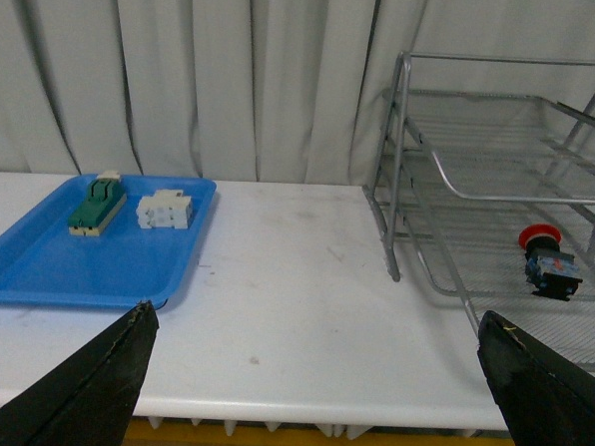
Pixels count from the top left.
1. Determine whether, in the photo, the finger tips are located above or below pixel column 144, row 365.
Above
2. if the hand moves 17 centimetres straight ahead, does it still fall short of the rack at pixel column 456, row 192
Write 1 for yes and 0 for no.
1
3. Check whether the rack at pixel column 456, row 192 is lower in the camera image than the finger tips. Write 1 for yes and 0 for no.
0
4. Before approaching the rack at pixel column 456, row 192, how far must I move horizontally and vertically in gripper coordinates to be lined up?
Right by 17.1 centimetres and down by 10.0 centimetres
